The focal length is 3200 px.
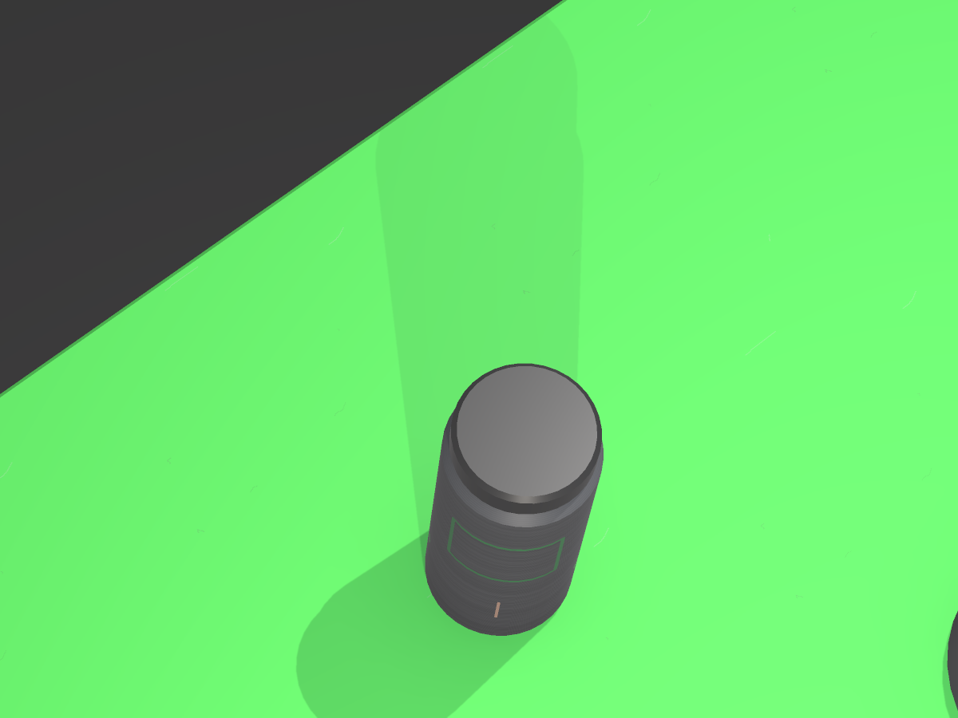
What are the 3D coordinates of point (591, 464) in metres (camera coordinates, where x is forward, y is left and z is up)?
(1.158, -0.041, -0.038)

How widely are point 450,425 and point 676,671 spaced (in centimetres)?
17.3

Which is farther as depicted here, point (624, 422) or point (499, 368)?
point (624, 422)

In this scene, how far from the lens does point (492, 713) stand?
1.275 metres

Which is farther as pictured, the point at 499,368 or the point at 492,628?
the point at 492,628

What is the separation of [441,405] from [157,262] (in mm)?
1063

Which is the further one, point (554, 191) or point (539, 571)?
point (554, 191)

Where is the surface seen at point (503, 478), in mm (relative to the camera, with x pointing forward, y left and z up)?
(1153, -9, -43)

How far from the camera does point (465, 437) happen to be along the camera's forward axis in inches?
45.59

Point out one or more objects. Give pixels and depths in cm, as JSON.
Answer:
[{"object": "jar", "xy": [512, 498], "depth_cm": 115.1}]

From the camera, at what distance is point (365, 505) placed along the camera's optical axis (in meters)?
1.306

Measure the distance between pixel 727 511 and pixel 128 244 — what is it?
3.679ft

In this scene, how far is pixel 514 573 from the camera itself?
1.213 m

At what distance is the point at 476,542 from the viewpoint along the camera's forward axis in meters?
1.194

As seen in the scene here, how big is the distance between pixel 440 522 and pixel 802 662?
17.4cm

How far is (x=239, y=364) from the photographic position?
4.355 ft

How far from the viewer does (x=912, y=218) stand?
137.5 centimetres

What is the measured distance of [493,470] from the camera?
115.4 centimetres
